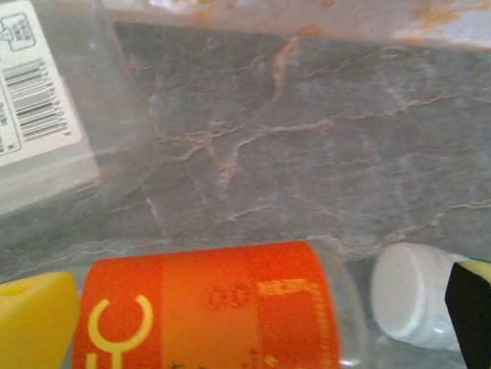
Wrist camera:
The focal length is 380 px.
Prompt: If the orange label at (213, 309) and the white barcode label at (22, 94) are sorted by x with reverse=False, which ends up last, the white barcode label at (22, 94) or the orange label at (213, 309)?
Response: the orange label

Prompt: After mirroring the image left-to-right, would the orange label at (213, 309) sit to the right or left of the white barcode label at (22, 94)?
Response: left

